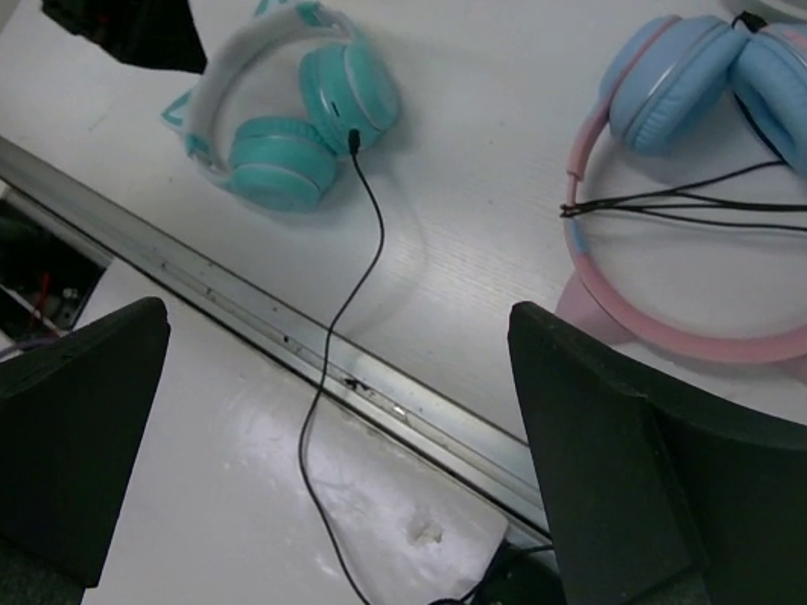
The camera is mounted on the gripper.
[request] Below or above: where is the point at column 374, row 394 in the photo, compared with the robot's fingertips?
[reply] below
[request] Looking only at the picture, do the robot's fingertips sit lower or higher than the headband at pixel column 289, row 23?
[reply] lower
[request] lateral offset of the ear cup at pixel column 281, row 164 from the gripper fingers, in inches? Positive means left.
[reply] 2.0
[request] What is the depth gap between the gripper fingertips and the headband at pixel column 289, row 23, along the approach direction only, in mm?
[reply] 413
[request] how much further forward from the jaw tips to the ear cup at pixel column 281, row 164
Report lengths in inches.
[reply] 9.2
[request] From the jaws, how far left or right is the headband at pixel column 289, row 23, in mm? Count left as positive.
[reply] 60
